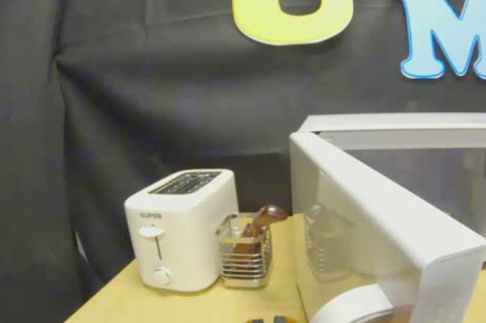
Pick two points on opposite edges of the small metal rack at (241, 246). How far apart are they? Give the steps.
True size ~ 8.7 cm
Edges: (217, 251), (271, 249)
Apparent size = sqrt((271 - 217)**2 + (251 - 249)**2) = 54 px
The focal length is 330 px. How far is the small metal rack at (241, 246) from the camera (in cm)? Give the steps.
Distance = focal length * true size / apparent size = 330 * 8.7 / 54 = 53.2 cm
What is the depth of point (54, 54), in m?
0.77
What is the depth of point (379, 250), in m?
0.15
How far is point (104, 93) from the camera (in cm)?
80.1
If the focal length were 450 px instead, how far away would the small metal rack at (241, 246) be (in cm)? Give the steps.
Distance = focal length * true size / apparent size = 450 * 8.7 / 54 = 72.5 cm
